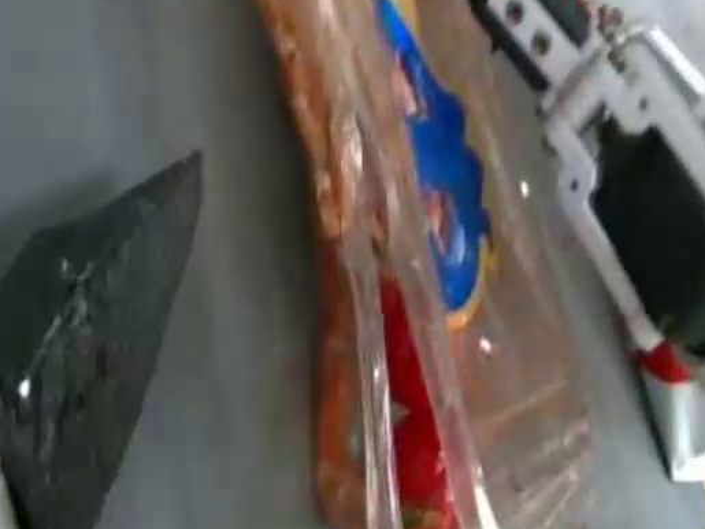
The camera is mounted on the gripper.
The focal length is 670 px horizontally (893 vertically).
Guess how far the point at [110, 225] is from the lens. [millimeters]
102 millimeters.
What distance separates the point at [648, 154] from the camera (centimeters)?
17.1 centimeters.
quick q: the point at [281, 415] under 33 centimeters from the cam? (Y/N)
Y.
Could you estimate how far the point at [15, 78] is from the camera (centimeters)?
12.5 centimeters.
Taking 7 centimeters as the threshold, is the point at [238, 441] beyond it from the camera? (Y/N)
Y.
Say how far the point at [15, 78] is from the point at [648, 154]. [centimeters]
14.8 centimeters.
